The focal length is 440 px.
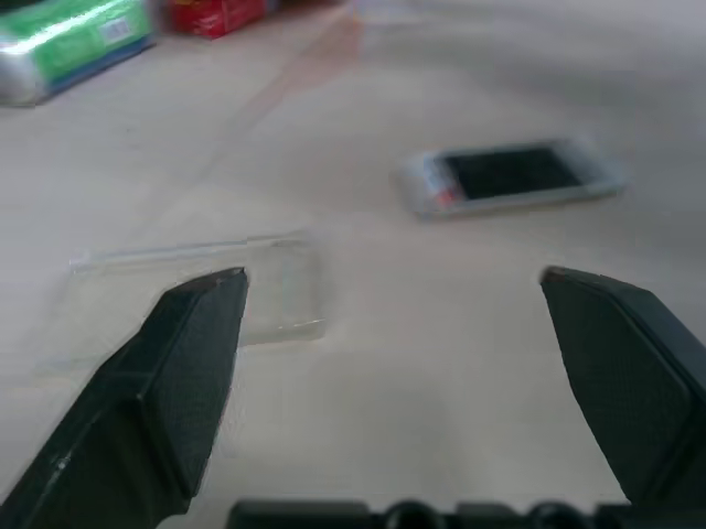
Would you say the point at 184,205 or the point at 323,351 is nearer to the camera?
the point at 323,351

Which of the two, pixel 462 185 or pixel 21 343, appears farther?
pixel 462 185

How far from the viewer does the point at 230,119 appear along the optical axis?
0.31 metres

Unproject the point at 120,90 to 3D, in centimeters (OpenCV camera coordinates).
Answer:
(-18.6, -14.1, 34.5)

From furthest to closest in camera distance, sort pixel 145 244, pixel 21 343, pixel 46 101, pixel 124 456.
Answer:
pixel 46 101 → pixel 145 244 → pixel 21 343 → pixel 124 456

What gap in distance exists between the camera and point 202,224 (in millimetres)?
226

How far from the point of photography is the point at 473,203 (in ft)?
0.79

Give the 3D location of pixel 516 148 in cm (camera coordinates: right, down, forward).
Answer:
(10.4, -7.5, 27.5)

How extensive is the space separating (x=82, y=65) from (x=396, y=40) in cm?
27.7

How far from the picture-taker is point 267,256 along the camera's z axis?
0.689ft

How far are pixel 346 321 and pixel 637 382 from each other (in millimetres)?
126

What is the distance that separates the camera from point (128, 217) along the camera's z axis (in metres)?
0.23

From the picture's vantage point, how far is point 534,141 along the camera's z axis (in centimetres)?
28.3

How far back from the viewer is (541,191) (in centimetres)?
24.6

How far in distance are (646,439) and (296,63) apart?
0.39 meters

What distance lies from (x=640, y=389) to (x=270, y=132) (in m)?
0.27

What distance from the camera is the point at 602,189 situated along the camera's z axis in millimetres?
248
